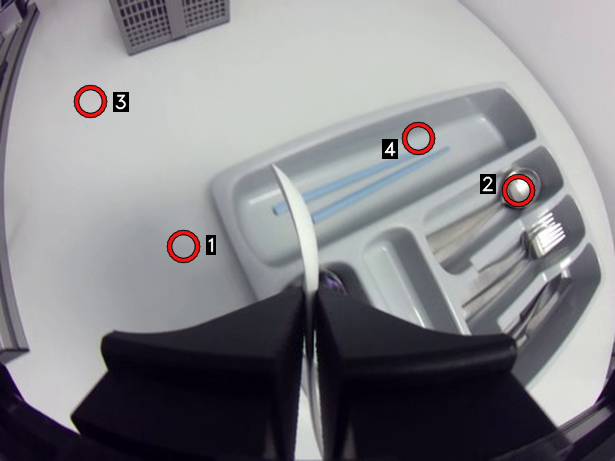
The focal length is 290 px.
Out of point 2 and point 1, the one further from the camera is point 2.
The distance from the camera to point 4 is 281 millimeters.
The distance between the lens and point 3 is 245 millimeters.
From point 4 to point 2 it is 136 millimeters.
